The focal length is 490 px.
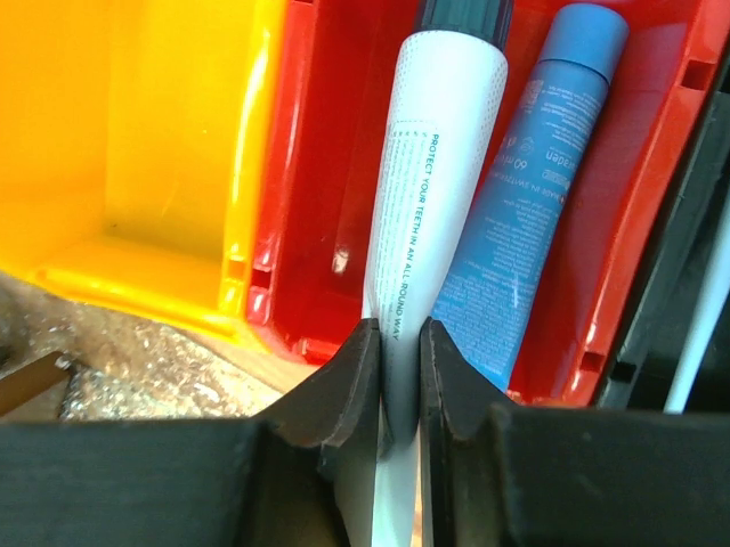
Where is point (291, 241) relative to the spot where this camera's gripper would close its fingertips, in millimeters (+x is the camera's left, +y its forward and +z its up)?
(30, 26, 29)

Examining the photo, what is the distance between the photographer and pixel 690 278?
0.670ft

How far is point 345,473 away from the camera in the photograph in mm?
64

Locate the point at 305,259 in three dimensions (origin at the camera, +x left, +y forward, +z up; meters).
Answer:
(0.023, 0.195, 0.006)

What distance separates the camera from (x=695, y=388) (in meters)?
0.223

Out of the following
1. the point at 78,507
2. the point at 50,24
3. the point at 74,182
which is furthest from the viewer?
the point at 74,182

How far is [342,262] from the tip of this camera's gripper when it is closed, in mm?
90

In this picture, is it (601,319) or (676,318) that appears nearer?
(601,319)

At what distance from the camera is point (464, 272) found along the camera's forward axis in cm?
19.2

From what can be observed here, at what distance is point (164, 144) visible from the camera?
24.2 centimetres

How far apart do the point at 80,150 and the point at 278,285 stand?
133mm

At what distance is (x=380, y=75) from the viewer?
20.6 centimetres

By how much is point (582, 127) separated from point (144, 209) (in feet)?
0.683

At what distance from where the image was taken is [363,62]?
19.6cm

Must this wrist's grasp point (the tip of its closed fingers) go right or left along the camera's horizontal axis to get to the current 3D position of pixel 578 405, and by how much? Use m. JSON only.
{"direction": "right", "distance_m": 0.065}

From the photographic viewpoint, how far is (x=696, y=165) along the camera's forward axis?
0.129m

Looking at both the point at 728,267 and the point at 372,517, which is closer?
the point at 372,517

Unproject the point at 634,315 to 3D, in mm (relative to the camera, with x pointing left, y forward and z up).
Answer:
(-82, 142, -13)

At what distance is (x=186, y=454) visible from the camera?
0.109 feet

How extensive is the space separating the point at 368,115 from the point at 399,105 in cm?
8.8

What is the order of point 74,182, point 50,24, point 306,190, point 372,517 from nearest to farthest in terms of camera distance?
point 372,517
point 306,190
point 50,24
point 74,182

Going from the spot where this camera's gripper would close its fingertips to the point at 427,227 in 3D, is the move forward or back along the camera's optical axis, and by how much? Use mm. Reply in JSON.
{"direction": "back", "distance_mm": 26}

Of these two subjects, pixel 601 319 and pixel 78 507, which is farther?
pixel 601 319

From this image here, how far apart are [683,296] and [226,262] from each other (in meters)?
0.194

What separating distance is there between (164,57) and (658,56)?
205 mm

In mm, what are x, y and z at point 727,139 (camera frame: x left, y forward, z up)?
(-99, 126, 37)

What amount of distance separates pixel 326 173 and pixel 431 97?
0.253 ft
